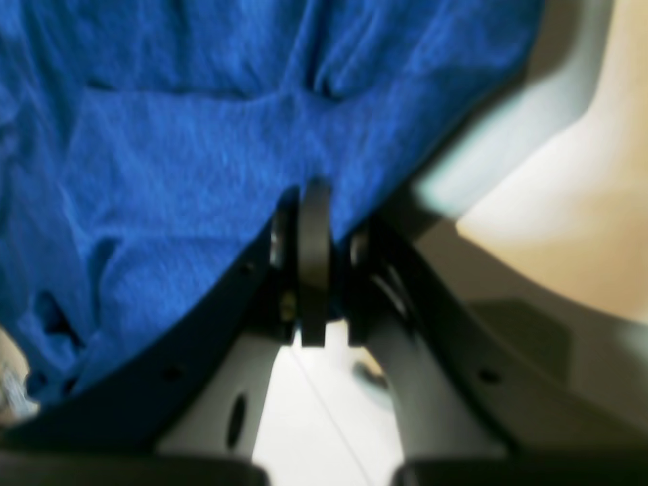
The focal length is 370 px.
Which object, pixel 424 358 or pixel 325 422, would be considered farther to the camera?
pixel 325 422

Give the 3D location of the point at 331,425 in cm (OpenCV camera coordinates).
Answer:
(0.3, 6.7, 13.5)

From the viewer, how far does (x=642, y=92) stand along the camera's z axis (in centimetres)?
6.8

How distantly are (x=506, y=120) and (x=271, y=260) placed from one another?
2.46 inches

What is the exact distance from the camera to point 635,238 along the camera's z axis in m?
0.074

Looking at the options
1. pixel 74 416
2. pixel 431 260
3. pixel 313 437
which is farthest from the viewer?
pixel 313 437

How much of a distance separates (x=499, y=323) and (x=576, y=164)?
4.2 centimetres

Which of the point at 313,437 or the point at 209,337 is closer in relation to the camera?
the point at 209,337

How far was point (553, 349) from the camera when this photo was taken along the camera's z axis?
8.9 centimetres

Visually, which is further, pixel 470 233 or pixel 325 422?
pixel 325 422

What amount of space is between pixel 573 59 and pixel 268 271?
0.254ft

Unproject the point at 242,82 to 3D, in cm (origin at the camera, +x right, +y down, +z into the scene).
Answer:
(-2.7, -5.4, 12.4)

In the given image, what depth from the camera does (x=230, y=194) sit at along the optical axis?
0.441 ft

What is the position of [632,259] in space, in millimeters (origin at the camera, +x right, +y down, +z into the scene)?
(64, 3, 75)

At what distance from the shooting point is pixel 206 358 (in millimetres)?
61

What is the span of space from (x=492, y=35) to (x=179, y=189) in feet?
0.391

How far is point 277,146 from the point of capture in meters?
0.118

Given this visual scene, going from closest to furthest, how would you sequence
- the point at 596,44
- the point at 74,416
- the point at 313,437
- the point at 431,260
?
the point at 74,416, the point at 596,44, the point at 431,260, the point at 313,437

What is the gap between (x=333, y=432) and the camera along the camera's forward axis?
13.5 centimetres

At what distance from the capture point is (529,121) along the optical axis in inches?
3.17

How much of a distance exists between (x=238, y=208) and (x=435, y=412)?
9.6 centimetres

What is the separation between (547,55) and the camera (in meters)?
0.076
